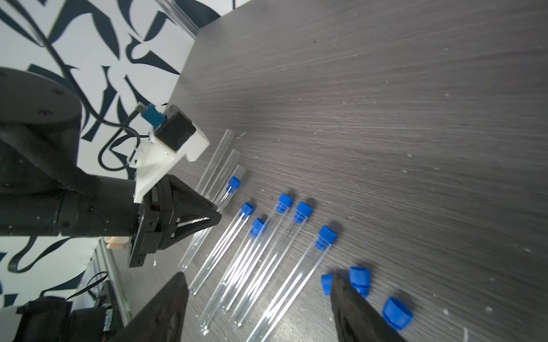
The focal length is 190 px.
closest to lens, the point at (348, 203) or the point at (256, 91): point at (348, 203)
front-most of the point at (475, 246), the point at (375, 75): point at (475, 246)
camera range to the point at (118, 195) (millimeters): 196
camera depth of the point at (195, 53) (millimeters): 652
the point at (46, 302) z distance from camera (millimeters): 331
